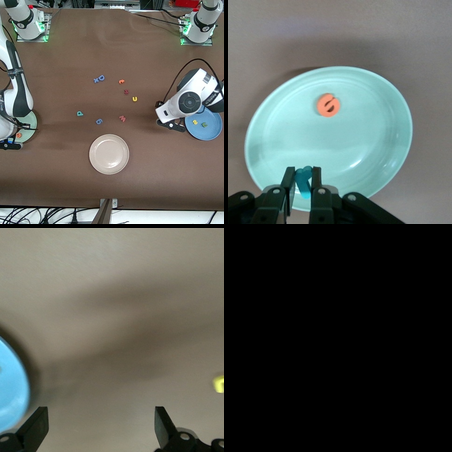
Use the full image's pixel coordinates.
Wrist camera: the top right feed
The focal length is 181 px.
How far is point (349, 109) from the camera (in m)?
0.217
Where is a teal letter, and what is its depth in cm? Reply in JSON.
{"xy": [304, 181], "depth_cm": 14.5}
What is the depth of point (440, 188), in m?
0.306
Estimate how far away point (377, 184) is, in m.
0.251
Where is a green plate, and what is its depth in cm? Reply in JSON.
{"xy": [370, 153], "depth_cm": 24.8}
